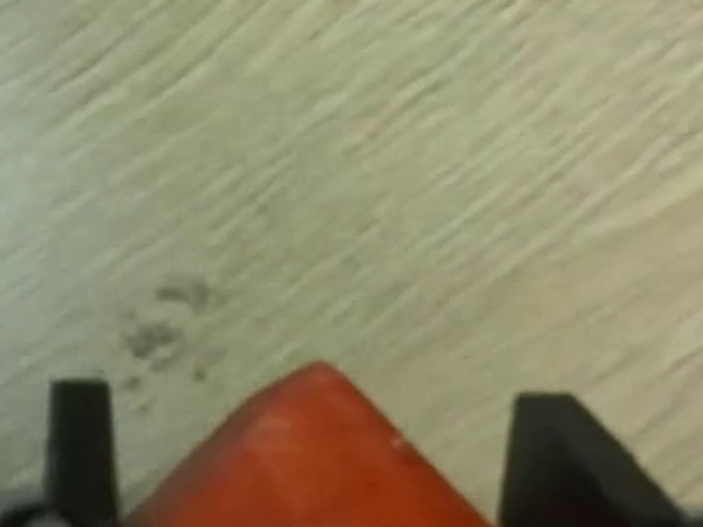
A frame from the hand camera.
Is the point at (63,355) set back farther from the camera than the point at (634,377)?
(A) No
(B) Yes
A
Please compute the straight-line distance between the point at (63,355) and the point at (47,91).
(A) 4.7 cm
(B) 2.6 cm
A
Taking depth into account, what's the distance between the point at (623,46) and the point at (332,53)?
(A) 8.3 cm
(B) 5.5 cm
B
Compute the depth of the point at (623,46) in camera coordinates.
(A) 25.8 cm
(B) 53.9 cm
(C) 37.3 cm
A
